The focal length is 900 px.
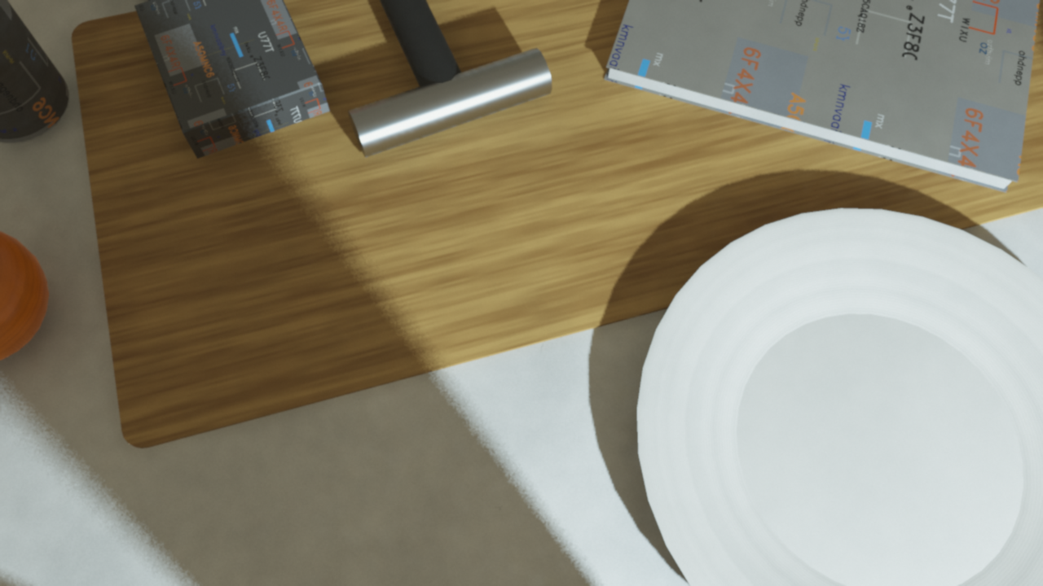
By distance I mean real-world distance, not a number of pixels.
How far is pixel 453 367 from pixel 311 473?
0.085 m

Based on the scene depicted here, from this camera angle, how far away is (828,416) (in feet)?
1.470

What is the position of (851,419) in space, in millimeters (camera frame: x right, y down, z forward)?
(163, 63, 448)

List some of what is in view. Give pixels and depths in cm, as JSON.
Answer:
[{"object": "box", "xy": [231, 68], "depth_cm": 48.7}]

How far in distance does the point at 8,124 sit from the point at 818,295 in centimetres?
43.6

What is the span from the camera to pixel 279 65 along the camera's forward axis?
0.489 metres

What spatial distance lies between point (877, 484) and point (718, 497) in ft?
0.261

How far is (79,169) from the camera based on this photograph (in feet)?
1.620

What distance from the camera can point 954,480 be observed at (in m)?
0.437

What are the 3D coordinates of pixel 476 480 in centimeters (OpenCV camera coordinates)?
(-2.2, 9.0, 43.4)

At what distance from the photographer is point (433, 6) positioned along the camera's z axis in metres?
0.541

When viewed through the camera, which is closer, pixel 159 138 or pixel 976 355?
pixel 976 355

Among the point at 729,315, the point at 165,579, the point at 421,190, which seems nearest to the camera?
the point at 165,579

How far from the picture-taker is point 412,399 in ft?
1.474

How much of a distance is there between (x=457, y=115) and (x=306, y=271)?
4.59 inches

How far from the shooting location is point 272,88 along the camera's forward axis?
483 mm

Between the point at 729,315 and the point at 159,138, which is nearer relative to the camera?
the point at 729,315

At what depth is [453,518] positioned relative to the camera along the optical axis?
0.427m
